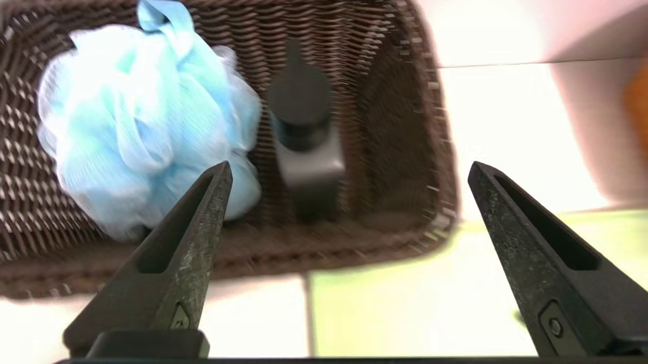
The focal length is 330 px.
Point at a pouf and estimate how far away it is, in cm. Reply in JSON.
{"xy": [142, 126], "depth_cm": 17.4}
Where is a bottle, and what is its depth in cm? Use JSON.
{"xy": [306, 136], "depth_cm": 16.3}
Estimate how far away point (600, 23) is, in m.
0.299
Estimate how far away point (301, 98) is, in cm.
15.3
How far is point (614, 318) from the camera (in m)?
0.062
